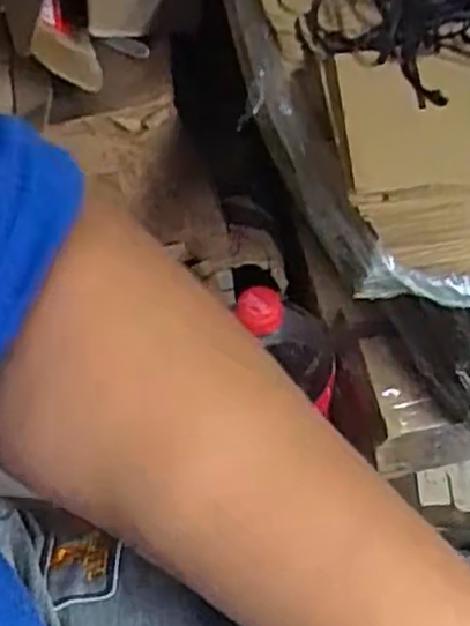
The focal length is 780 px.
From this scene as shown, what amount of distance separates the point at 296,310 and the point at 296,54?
24.7 cm

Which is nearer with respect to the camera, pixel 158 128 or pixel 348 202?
pixel 348 202

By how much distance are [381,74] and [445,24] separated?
37 mm

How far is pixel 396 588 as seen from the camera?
19.2 centimetres

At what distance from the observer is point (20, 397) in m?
0.22

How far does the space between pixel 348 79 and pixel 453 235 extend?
0.09 meters

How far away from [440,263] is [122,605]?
0.22m

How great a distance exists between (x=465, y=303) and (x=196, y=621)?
19.6cm

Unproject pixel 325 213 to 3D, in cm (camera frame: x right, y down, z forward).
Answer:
(4.4, -4.7, 38.5)

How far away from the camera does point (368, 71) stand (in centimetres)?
39.1

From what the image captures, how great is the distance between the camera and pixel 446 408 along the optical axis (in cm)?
55.5

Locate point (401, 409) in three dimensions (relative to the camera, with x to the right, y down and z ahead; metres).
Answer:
(0.125, 0.073, 0.572)

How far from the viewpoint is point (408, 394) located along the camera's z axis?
577 millimetres

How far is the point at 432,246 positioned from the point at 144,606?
0.698ft

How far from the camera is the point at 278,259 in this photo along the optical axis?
0.65 metres

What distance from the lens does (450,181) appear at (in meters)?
0.36

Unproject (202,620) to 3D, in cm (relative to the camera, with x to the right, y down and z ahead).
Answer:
(-1.2, 11.5, 27.6)

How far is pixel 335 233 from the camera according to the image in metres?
0.39

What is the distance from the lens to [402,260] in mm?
374
